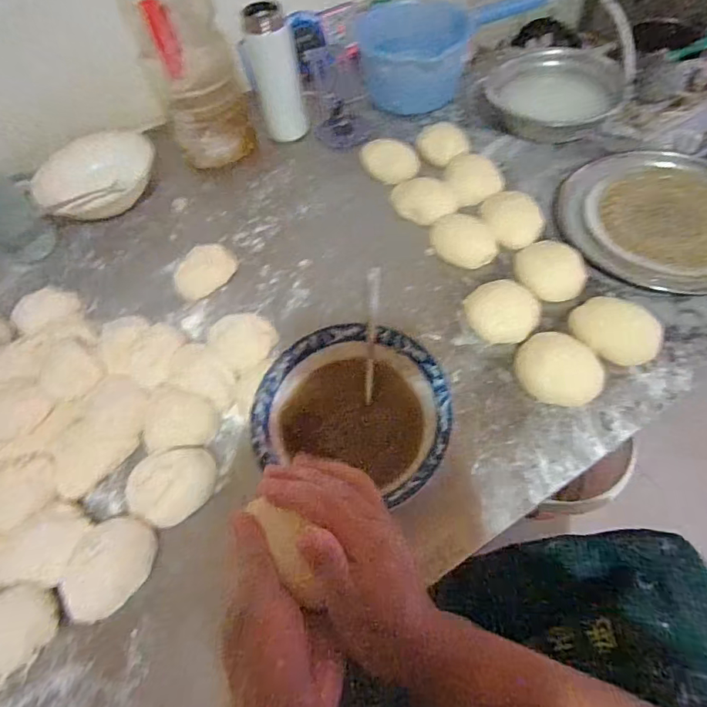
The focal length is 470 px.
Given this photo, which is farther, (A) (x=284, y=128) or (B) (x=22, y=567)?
(A) (x=284, y=128)

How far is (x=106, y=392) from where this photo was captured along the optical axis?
484 mm

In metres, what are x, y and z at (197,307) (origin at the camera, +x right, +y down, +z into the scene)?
(-0.186, -0.058, 0.560)

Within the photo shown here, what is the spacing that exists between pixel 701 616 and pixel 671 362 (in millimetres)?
244

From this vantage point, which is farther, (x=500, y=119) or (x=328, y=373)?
(x=500, y=119)

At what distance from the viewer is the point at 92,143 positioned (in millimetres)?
679

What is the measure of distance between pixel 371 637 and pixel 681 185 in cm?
59.6

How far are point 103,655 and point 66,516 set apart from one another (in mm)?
116

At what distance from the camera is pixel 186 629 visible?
407mm

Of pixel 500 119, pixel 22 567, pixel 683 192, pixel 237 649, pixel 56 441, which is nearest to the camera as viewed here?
pixel 237 649

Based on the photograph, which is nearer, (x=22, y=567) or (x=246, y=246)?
(x=22, y=567)

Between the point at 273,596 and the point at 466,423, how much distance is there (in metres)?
0.240

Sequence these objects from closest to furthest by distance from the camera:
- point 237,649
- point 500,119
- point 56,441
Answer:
point 237,649
point 56,441
point 500,119

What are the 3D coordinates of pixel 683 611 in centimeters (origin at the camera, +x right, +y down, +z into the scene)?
(32.3, 24.9, 47.8)

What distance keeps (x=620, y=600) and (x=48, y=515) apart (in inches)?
21.89

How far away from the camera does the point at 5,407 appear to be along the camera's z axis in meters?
0.476

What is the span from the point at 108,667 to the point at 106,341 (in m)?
0.291

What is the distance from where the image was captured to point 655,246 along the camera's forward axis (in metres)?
0.517

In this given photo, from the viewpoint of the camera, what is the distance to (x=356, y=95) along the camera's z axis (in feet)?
2.298

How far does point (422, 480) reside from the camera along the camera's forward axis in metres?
0.380

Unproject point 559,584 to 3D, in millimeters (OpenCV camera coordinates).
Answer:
(220, 243, 523)

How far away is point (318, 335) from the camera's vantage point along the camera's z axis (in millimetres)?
458

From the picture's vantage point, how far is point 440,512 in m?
0.419
